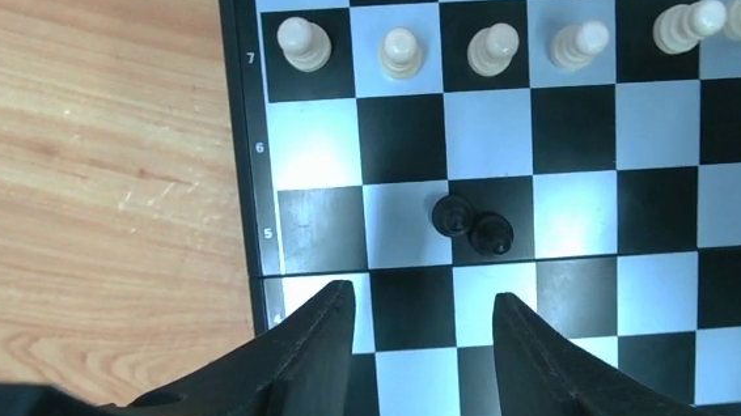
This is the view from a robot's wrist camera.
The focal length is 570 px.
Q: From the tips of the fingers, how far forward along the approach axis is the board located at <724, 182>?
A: 71 mm
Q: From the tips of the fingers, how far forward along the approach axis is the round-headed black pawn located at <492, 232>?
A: 51 mm
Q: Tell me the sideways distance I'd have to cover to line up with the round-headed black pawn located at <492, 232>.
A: Right: 25 mm
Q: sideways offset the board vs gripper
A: Right: 113 mm
